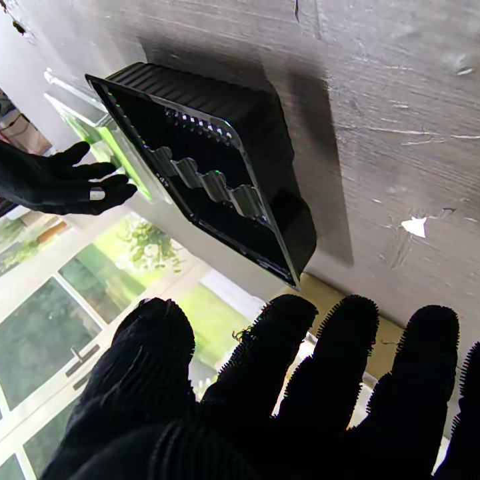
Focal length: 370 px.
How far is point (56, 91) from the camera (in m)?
0.456
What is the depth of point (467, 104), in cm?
11.9
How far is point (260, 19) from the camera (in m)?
0.151
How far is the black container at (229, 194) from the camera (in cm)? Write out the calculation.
Actual size ≈ 15.5 cm
Edges: (164, 67), (308, 260)
Size in the image = √((308 - 164)² + (260 - 67)²) = 241 px
Depth = focal length · actual size / size in the image = 370 · 15.5 / 241 = 23.8 cm
